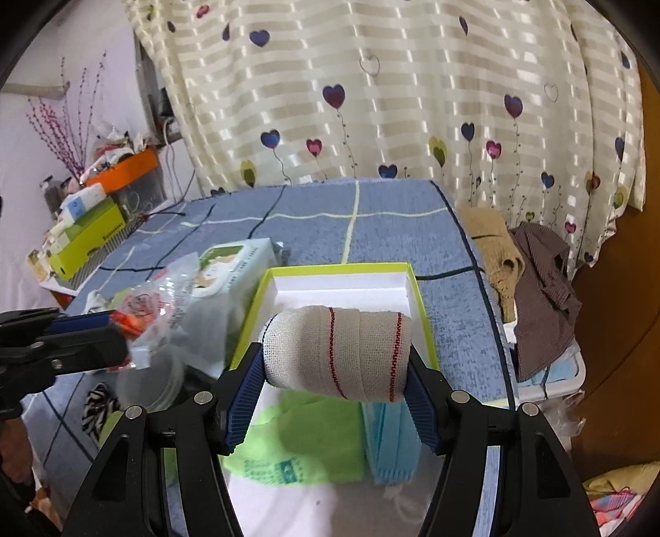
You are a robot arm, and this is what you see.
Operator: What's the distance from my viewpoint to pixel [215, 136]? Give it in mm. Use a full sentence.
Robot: As far as I can tell, pixel [215, 136] is 547 millimetres from the camera.
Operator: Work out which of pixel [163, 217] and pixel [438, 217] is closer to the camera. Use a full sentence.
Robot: Of pixel [438, 217] and pixel [163, 217], the one nearer the lens is pixel [438, 217].
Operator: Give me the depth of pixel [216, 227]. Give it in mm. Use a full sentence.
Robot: The camera sees pixel [216, 227] at a depth of 460 millimetres.
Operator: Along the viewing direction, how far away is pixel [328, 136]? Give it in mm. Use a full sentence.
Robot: The depth of pixel [328, 136] is 563 millimetres.
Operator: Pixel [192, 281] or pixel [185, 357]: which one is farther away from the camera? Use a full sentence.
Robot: Of pixel [192, 281] and pixel [185, 357], the more distant from the viewpoint is pixel [185, 357].
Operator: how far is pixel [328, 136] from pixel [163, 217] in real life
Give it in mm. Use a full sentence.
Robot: The Euclidean distance from pixel [163, 217] to pixel [328, 136] measures 501 millimetres.
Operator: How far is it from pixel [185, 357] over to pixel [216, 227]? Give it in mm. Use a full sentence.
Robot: The 3D distance between pixel [185, 357] and pixel [216, 227] comes to 333 millimetres.
